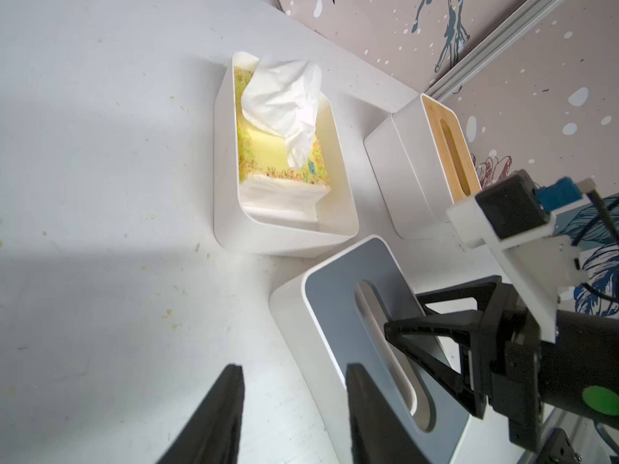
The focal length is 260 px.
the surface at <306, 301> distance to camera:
189 millimetres.
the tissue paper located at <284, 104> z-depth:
245 millimetres.
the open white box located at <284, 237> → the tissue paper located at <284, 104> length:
121 millimetres.
